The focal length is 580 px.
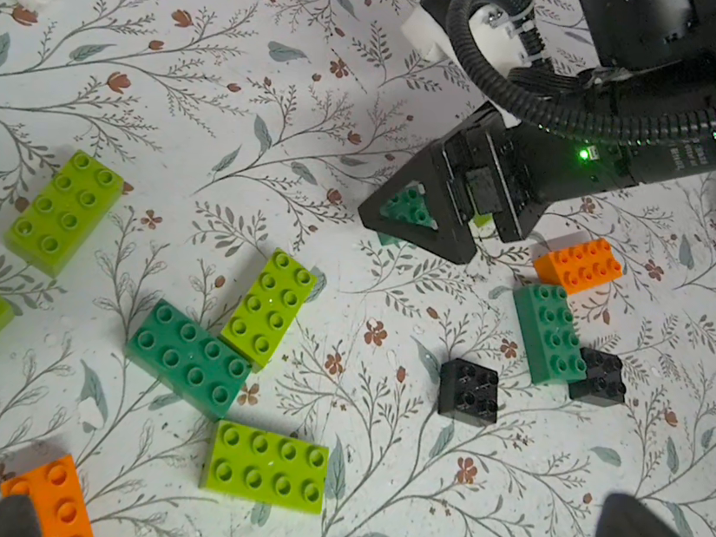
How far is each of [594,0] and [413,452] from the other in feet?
0.859

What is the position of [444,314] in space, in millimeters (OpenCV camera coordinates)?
(59, 28, 422)

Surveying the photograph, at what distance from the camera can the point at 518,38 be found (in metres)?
0.321

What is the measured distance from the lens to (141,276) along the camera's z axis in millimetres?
343

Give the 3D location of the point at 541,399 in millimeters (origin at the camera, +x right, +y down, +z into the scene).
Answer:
(127, 84, 432)

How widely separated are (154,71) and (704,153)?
1.091 ft

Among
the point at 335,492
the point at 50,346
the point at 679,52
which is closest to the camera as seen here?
the point at 679,52

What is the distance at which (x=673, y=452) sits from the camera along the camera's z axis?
46.8cm

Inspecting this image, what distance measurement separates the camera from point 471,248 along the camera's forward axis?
0.338 meters

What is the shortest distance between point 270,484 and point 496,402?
15.6 centimetres

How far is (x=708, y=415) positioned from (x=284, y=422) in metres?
0.353

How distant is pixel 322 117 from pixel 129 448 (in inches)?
9.73

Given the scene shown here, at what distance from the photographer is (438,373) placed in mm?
405

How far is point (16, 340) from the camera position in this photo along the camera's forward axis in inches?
12.11

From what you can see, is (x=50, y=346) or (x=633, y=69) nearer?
(x=633, y=69)

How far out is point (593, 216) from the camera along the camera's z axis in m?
0.518

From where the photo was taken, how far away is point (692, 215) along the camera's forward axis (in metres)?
0.575

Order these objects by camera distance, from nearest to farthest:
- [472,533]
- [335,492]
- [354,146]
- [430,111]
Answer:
[335,492]
[472,533]
[354,146]
[430,111]

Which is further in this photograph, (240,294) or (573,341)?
(573,341)

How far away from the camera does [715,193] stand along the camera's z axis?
0.598 m

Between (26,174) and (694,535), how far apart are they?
50.4 centimetres

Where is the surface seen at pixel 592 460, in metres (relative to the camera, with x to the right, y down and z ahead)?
(0.162, 0.122, 0.435)

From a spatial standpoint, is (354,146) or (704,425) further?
(704,425)
